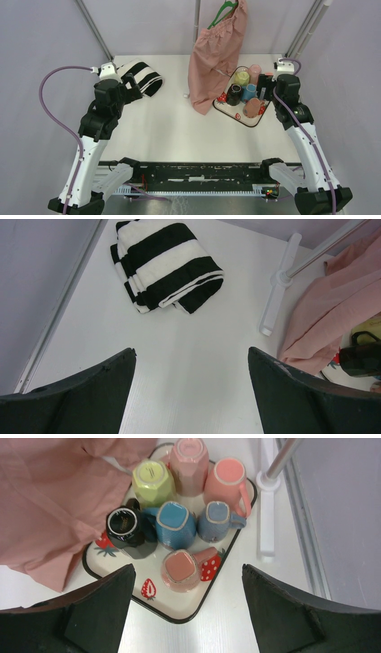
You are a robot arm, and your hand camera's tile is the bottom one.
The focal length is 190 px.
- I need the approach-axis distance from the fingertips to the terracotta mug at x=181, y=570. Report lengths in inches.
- Estimated 3.1 in.
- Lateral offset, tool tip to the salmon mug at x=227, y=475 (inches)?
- Looks like 2.7 in to the right.
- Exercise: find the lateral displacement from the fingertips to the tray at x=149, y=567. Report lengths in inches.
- Maybe 3.2 in to the left.
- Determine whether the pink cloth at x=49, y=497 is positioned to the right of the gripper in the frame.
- No.
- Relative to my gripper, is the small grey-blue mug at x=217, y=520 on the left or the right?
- From what I can see, right.
